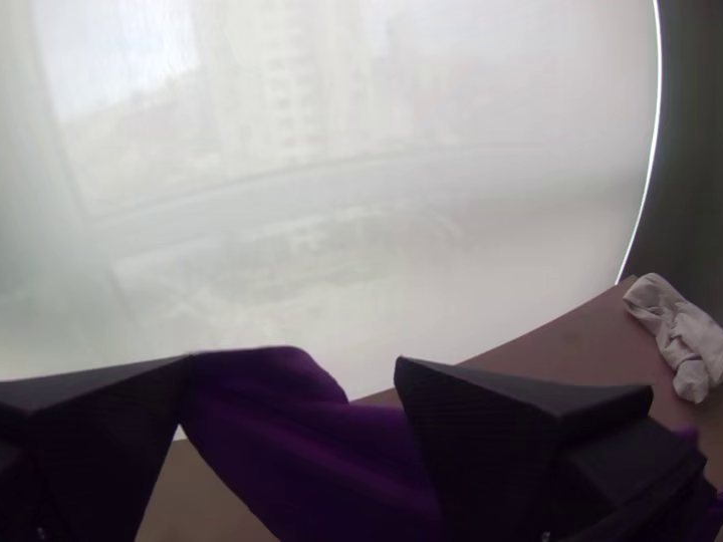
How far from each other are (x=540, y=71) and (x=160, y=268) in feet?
2.116

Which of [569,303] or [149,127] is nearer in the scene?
[149,127]

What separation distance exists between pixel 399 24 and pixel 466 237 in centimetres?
34.1

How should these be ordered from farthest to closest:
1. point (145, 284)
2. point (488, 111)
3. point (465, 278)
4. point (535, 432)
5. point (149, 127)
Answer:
point (465, 278) > point (488, 111) > point (145, 284) > point (149, 127) > point (535, 432)

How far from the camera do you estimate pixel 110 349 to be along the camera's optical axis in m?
0.408

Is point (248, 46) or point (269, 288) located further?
point (269, 288)

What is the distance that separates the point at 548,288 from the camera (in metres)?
0.640

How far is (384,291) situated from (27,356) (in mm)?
600

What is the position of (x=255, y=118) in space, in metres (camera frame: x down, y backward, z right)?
(-0.168, -0.341, -0.110)

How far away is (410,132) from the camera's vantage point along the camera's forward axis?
422 mm

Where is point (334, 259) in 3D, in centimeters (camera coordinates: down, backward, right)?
(-1.6, -47.5, -3.6)

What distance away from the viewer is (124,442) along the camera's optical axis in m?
0.056

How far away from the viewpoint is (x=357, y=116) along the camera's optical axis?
0.386 meters

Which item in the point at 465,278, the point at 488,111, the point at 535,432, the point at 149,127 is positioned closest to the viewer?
the point at 535,432

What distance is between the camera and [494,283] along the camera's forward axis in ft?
2.026

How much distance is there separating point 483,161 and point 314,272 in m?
0.307

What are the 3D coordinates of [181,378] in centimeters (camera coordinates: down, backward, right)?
(3.2, -8.7, -5.1)

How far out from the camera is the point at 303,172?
1.294 ft

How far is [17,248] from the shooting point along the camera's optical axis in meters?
0.275

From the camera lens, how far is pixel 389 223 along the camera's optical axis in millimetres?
480

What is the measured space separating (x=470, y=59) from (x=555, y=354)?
0.422m

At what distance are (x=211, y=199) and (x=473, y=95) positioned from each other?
0.380m
